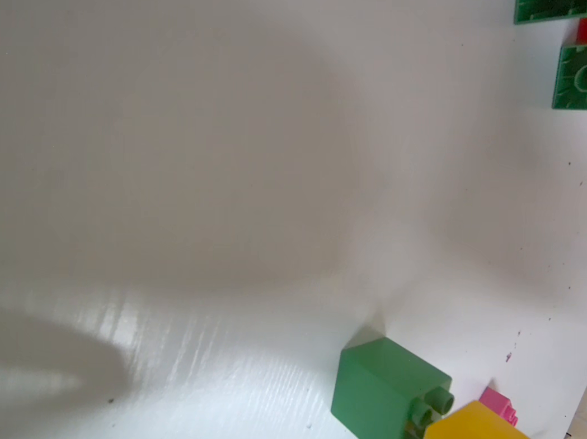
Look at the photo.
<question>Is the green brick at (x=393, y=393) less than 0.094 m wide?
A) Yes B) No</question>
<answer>A</answer>
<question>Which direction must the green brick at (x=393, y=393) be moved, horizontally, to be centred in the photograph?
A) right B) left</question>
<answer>B</answer>
